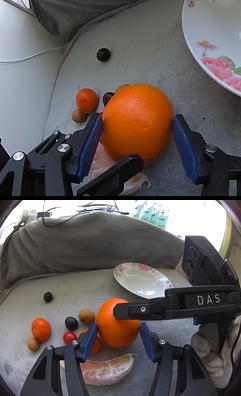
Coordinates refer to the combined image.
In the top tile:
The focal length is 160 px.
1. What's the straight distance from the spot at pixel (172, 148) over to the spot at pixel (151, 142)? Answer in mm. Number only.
42
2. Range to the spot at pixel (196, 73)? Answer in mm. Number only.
140
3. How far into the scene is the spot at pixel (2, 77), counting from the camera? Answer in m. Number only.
0.369
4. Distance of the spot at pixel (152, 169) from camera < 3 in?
no
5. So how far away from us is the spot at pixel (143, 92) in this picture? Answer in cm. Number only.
12.3
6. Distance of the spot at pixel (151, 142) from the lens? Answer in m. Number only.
0.111
